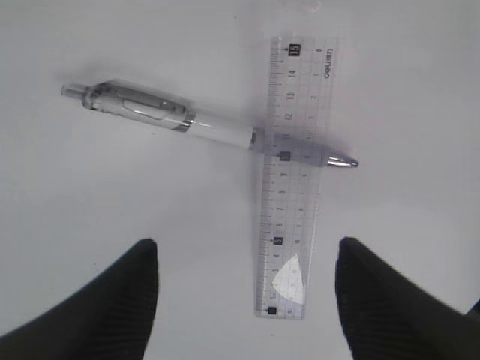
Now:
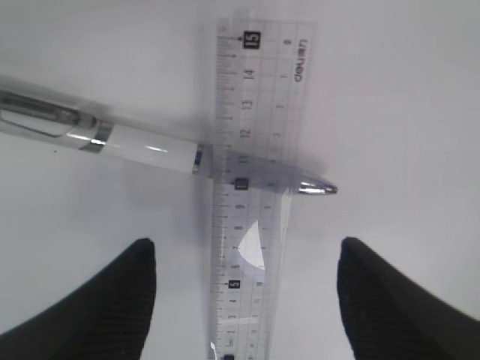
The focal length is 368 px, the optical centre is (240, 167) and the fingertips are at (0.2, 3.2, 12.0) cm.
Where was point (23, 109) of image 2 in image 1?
[138, 99]
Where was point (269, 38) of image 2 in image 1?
[306, 48]
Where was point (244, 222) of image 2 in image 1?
[286, 187]
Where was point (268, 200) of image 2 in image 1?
[305, 170]
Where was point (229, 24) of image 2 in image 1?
[279, 40]
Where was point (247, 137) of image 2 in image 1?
[289, 119]
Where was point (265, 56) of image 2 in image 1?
[303, 61]
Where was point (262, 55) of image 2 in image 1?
[301, 60]
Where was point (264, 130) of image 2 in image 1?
[302, 114]
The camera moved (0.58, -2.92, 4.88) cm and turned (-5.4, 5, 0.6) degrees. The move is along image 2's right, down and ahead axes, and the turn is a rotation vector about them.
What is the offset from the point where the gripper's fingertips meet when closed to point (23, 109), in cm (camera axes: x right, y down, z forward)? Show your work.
Match in image 1: (138, 99)
Lens distortion: small
Corrected for the turn = (138, 99) rotated by (5.4, -5, -0.6) degrees = (99, 61)
Shift in x = 99 - 23 = 76 px
Pixels from centre = 99 - 240 = -141 px
Depth = (focal length × move right - pixels from centre × move ahead) / shift = (368 × 0.58 - (-141) × 4.88) / 76 = (213.44 - (-688.08)) / 76 = 901.52 / 76 = 11.9 cm
Right of the camera = (x - centre x) × depth / focal length = (23 - 240) × 11.9 / 368 = -7.0 cm
Down from the camera = (y - centre y) × depth / focal length = (109 - 167) × 11.9 / 368 = -1.9 cm
From the fingertips = (right, down, depth) - fingertips = (-7.0, -1.9, 11.9) - (0.2, 3.2, 12.0) = (-7.2, -5.1, -0.1) cm
Between the fingers? no
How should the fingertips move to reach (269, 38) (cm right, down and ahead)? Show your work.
Match in image 1: (306, 48)
Lens distortion: small
Corrected for the turn = (306, 48) rotated by (5.4, -5, -0.6) degrees = (274, 9)
Shift in y = 9 - 38 = -29 px
Pixels from centre = 9 - 167 = -158 px
Depth = (focal length × move down - pixels from centre × move ahead) / shift = (368 × (-2.92) - (-158) × 4.88) / (-29) = (-1074.56 - (-771.04)) / (-29) = -303.52 / (-29) = 10.5 cm
Right of the camera = (x - centre x) × depth / focal length = (269 - 240) × 10.5 / 368 = 0.8 cm
Down from the camera = (y - centre y) × depth / focal length = (38 - 167) × 10.5 / 368 = -3.7 cm
From the fingertips = (right, down, depth) - fingertips = (0.8, -3.7, 10.5) - (0.2, 3.2, 12.0) = (0.6, -6.9, -1.5) cm
Between the fingers? no
